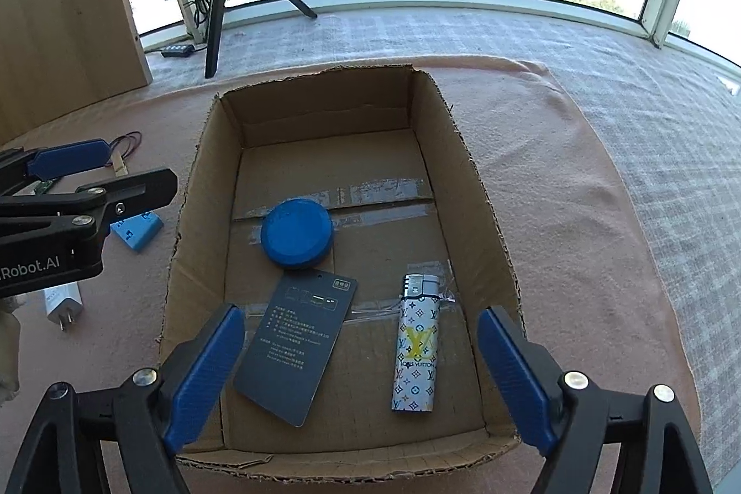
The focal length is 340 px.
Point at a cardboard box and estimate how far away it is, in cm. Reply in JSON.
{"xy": [371, 142], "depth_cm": 28.1}
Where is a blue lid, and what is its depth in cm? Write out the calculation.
Location: (297, 230)
Edges: (261, 233), (332, 233)
Span in the image = 332 - 261 = 71 px
True span ~ 4.9 cm
Distance = focal length * true span / span in the image = 340 * 4.9 / 71 = 23.5 cm
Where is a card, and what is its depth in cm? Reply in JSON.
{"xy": [285, 360], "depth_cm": 18.6}
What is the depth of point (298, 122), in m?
0.28
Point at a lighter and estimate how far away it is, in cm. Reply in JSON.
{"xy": [420, 302], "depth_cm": 19.0}
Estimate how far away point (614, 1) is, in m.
0.44
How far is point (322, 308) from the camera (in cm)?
20.6
